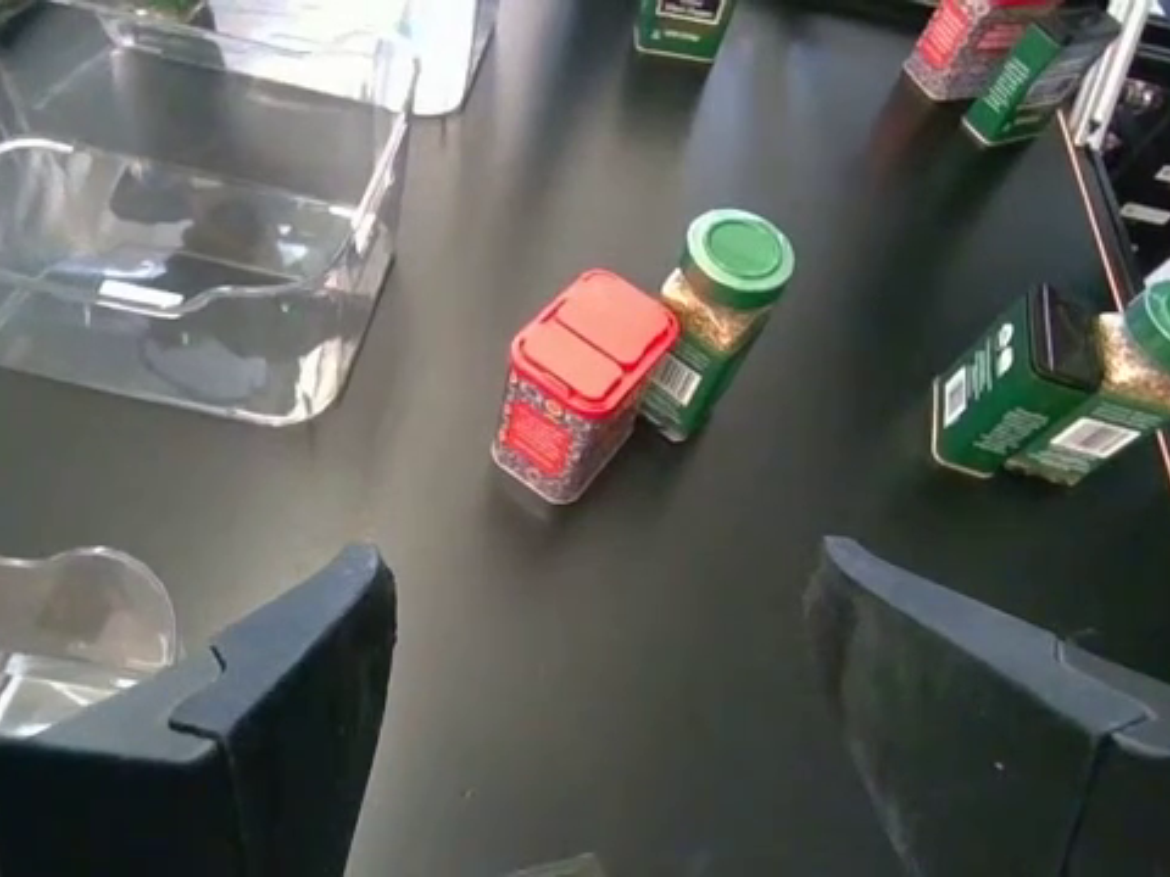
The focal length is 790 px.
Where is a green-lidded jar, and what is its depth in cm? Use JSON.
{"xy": [717, 317], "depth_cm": 31.5}
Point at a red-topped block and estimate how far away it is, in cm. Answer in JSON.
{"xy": [578, 378], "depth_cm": 29.3}
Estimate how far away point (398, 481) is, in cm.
35.7
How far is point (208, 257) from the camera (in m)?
0.408
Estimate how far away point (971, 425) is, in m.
0.381
